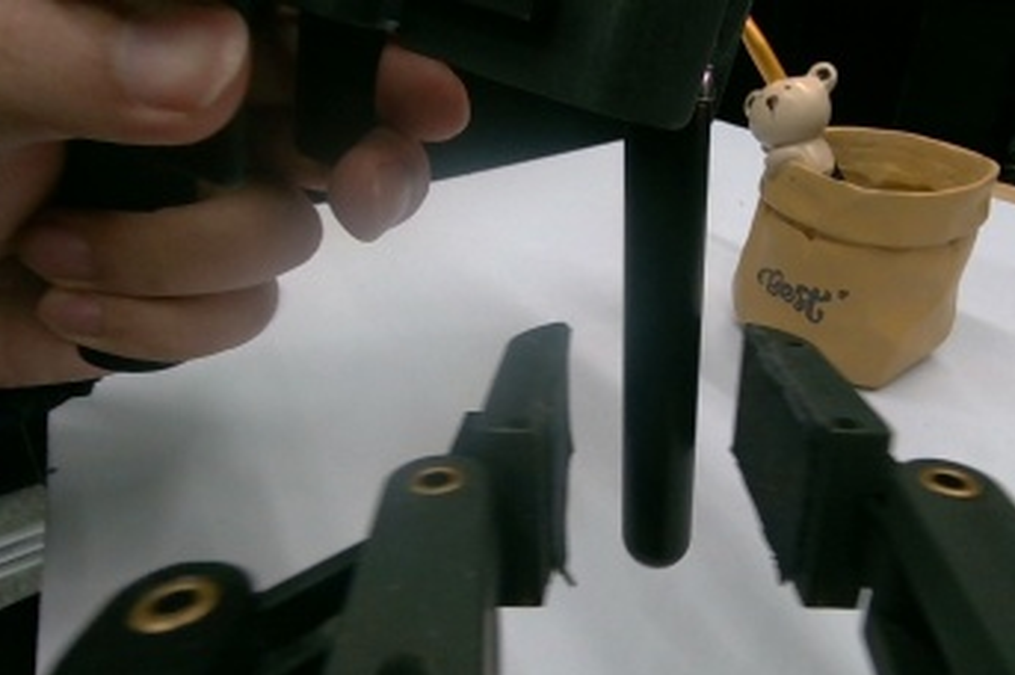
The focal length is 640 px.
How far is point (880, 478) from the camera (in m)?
0.076
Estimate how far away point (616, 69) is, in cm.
7.6
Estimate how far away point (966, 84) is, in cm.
128.9
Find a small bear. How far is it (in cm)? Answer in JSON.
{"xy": [794, 102], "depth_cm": 21.9}
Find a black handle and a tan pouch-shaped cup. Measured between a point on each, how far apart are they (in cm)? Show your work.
Black handle: at (664, 341), depth ≈ 9.7 cm
Tan pouch-shaped cup: at (862, 253), depth ≈ 21.6 cm
Offset in the image plane ≈ 8.6 cm
Depth offset = 21.6 − 9.7 = 11.9 cm
Total distance = √(offset in the image plane² + depth offset²) = √(8.6² + 11.9²) = 14.7 cm
